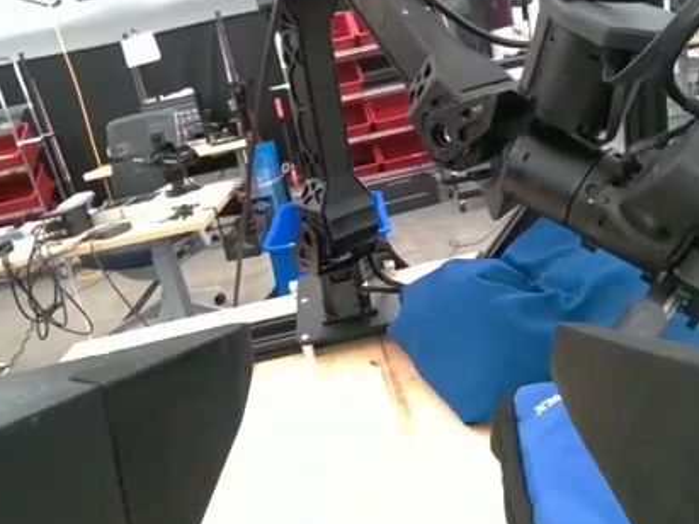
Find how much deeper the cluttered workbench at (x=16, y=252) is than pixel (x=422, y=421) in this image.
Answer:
about 1.34 metres
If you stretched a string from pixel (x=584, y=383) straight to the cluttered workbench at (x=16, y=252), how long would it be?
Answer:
about 2.06 metres
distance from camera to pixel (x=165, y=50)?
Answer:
about 4.23 metres
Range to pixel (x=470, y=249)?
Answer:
about 3.06 metres
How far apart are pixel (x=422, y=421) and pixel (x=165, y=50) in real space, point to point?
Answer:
about 4.41 metres
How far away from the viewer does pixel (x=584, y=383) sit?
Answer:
about 0.10 metres
